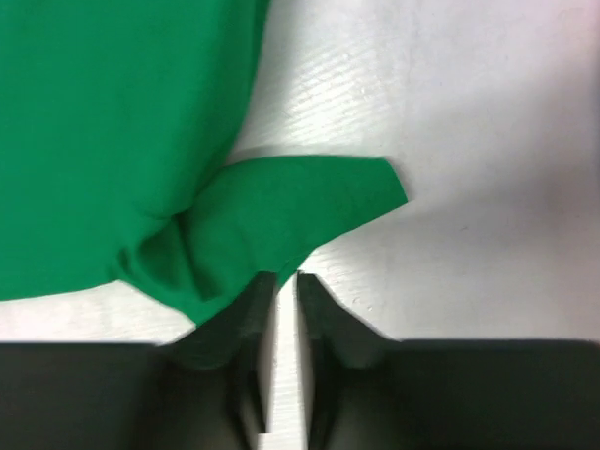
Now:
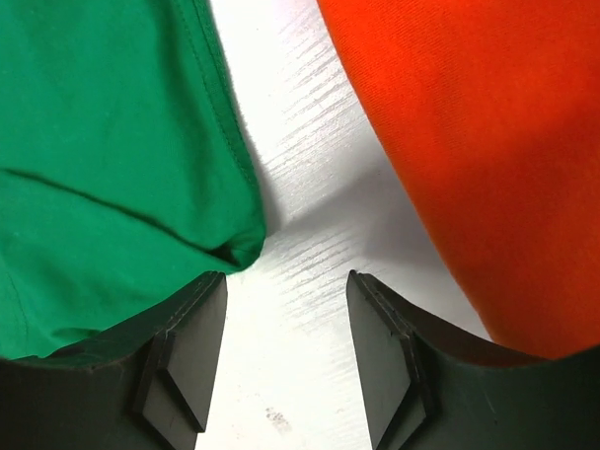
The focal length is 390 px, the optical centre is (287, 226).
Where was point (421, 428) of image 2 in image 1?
on the gripper
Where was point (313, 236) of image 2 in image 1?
[479, 251]
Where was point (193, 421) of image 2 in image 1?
on the gripper
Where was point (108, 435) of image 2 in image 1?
on the gripper
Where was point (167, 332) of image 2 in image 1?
on the gripper
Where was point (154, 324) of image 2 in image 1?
on the gripper
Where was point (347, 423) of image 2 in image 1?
hidden
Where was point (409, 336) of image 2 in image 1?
on the gripper
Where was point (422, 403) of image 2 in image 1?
on the gripper
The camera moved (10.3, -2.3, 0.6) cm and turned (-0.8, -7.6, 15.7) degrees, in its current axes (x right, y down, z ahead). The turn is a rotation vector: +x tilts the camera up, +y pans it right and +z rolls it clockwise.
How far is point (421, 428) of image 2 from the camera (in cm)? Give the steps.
Match in image 1: it moves with the camera, so can't triangulate
Depth ≈ 7.1 cm
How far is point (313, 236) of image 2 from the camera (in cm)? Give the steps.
Match in image 1: (479, 251)
Lens distortion: small
Corrected for the turn = (479, 251) rotated by (0.8, 7.6, -15.7) degrees = (546, 183)
Disparity in x = 546 - 313 = 233 px
Pixels from centre = 546 - 287 = 259 px
Depth = (focal length * move right - pixels from centre * move ahead) / disparity = (390 * 10.3 - 259 * 0.6) / 233 = (4017 - 155.4) / 233 = 3861.6 / 233 = 16.6 cm
